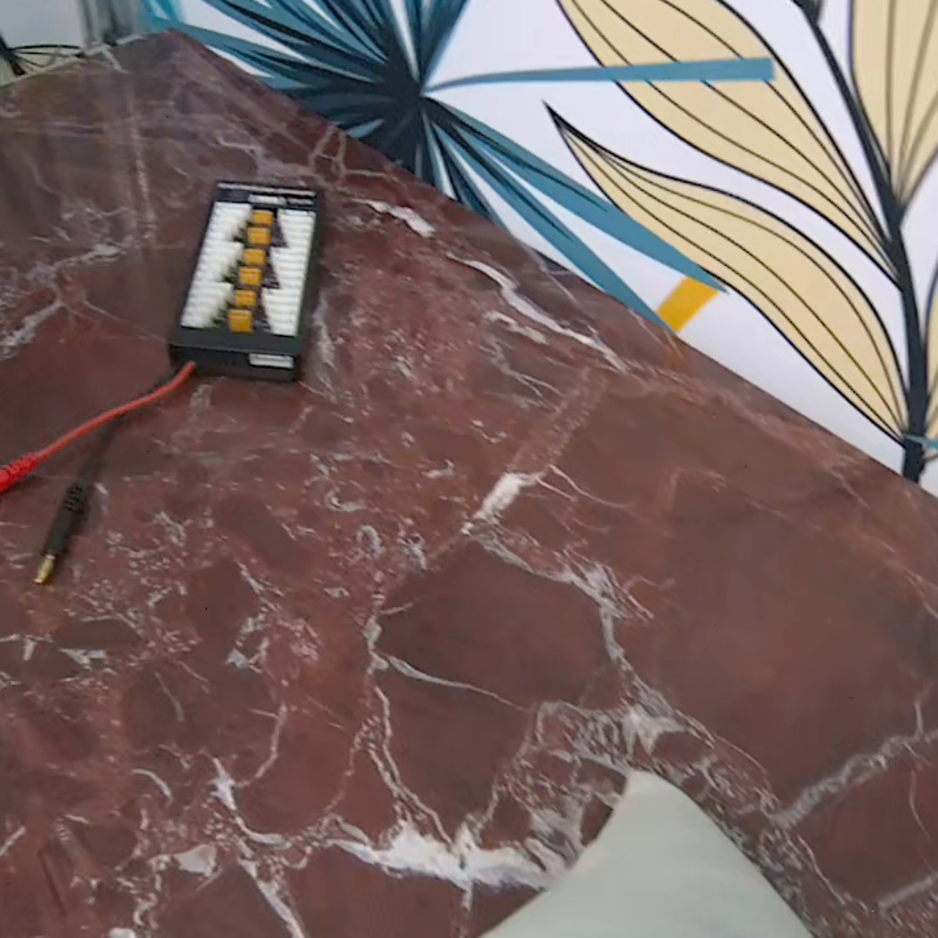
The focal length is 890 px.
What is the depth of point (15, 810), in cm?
31.6
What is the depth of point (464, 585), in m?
0.392
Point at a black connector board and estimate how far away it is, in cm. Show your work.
Pixel: (250, 290)
Endpoints: (192, 269), (314, 289)
Size in pixels = sqrt((314 - 192)**2 + (289 - 269)**2) = 124 px
True size ~ 6.7 cm
Depth = focal length * true size / size in pixels = 890 * 6.7 / 124 = 48.1 cm
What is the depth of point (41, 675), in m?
0.349
